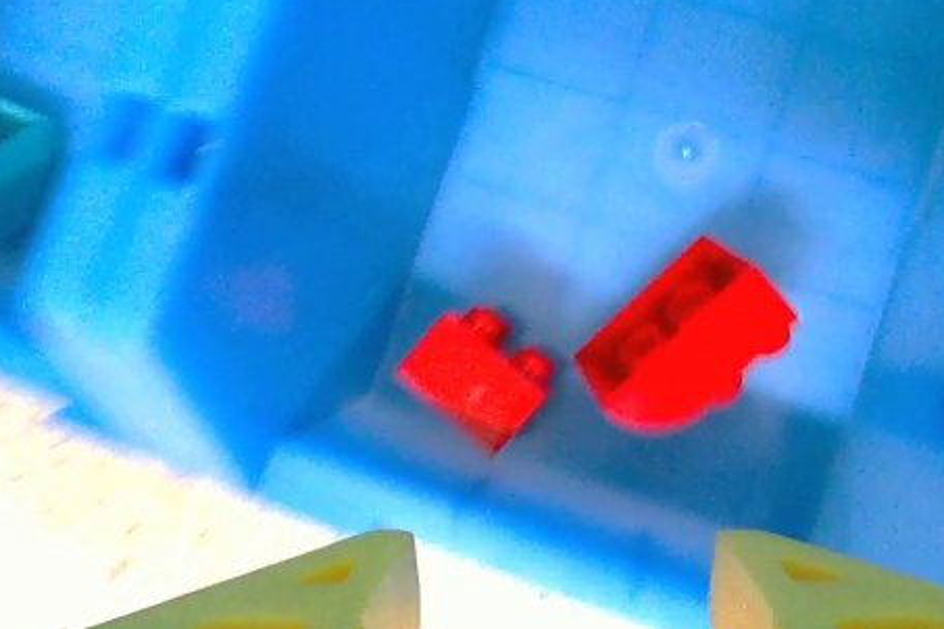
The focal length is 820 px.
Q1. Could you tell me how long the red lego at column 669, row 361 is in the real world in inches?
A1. 1.9

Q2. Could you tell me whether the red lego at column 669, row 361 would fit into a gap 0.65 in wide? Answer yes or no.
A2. No.

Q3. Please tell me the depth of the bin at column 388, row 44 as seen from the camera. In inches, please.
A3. 6.8

